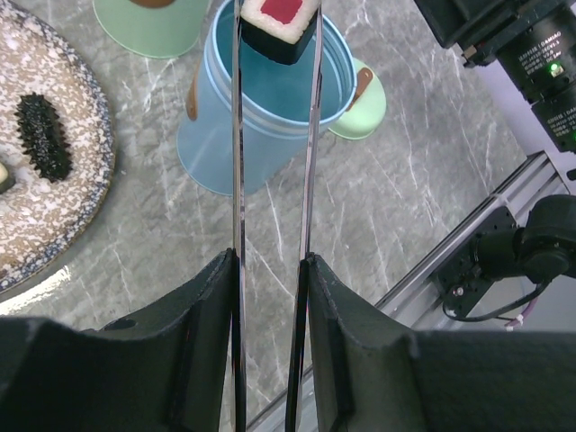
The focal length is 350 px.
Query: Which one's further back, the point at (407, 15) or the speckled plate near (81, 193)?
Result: The point at (407, 15).
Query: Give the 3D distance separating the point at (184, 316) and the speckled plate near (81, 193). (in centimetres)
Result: 26.1cm.
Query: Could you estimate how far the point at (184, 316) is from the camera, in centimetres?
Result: 7.9cm.
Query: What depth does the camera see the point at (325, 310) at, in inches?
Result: 3.4in.
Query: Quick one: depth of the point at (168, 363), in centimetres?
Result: 6.3cm.
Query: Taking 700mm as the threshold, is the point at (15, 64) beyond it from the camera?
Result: No.
